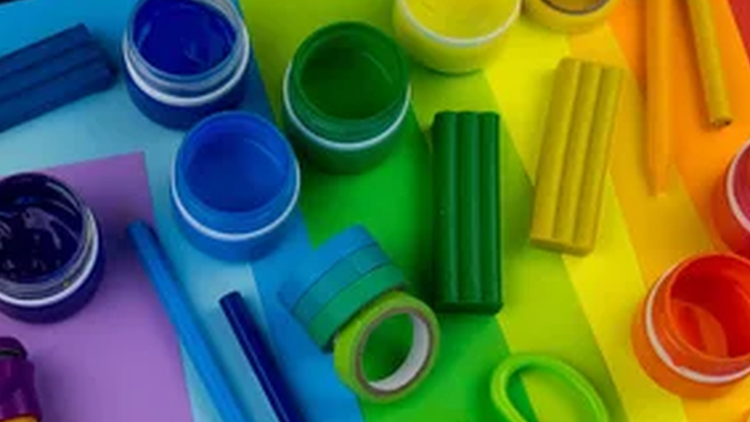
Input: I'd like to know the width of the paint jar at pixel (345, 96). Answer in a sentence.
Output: Width-wise, the paint jar at pixel (345, 96) comes in at 3.6 cm.
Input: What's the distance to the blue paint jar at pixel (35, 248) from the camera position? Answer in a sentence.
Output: The distance from the camera to the blue paint jar at pixel (35, 248) comes out to 43.6 cm.
